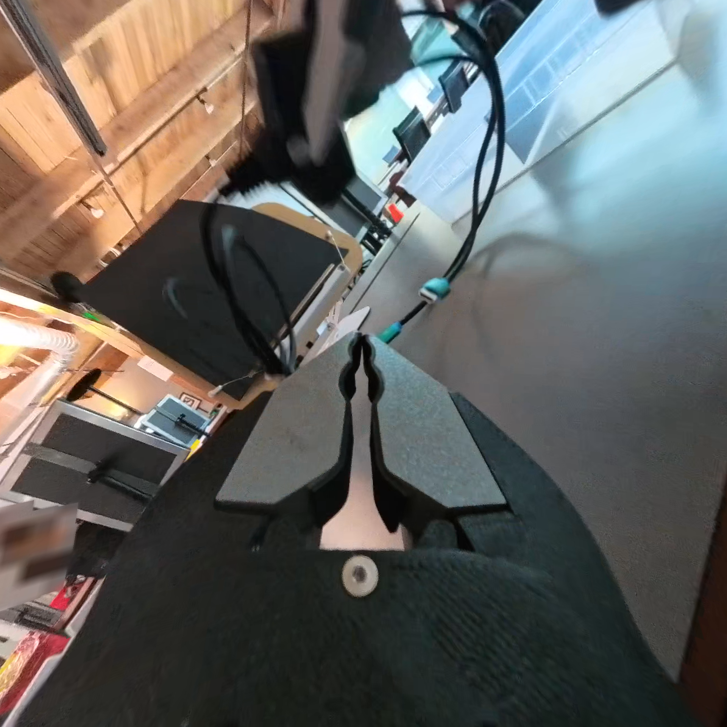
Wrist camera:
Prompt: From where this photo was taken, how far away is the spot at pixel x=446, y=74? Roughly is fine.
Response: Close to 302 centimetres.

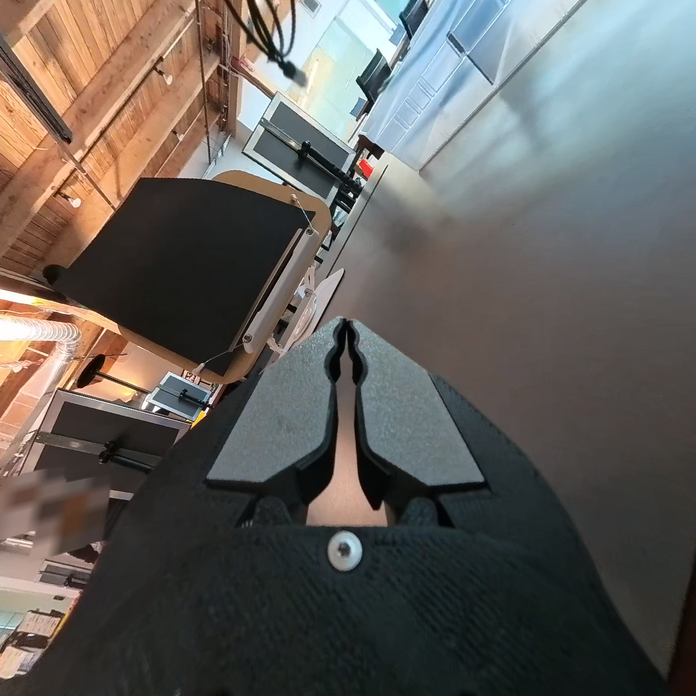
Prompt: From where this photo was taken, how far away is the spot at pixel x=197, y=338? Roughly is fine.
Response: Close to 42 centimetres.

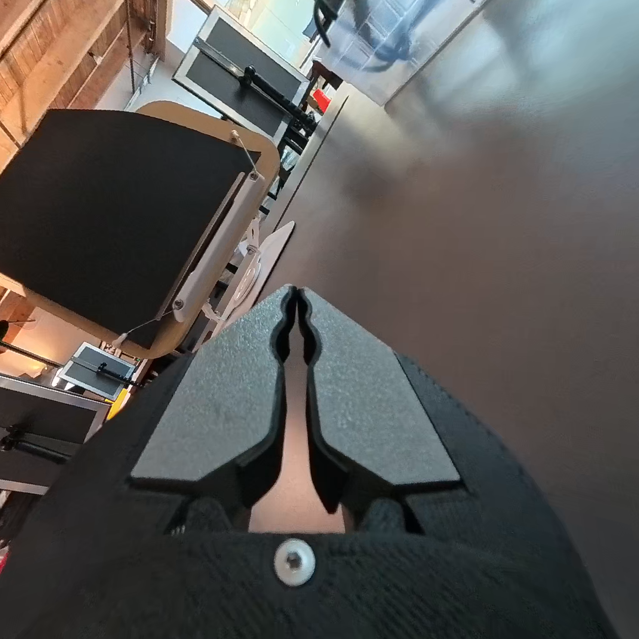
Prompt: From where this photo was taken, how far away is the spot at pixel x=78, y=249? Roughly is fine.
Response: Close to 43 centimetres.

